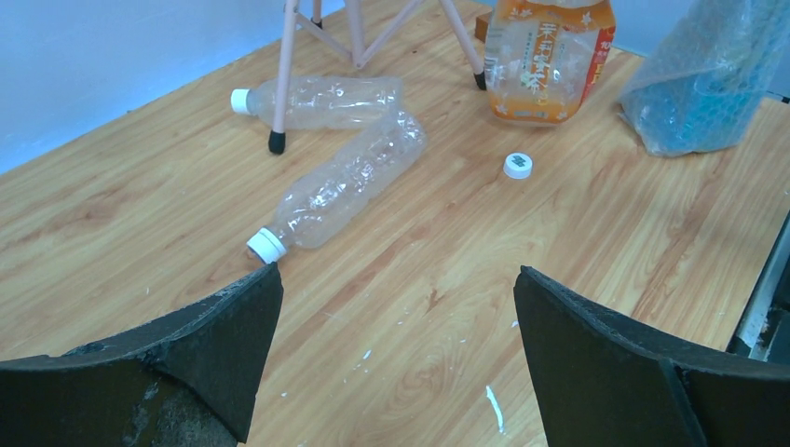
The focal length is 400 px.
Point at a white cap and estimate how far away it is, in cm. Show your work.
Position in the image: (265, 244)
Opposite edges: (255, 235), (278, 258)
Apparent size = sqrt((278 - 255)^2 + (258 - 235)^2) = 33 px
Actual size: about 2.9 cm
Distance from the camera = focal length * actual size / apparent size = 400 * 2.9 / 33 = 35.2 cm
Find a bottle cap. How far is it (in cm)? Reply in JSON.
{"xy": [239, 93], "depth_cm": 48.9}
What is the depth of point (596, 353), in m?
0.088
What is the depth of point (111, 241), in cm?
41.1
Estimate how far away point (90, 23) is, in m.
0.493
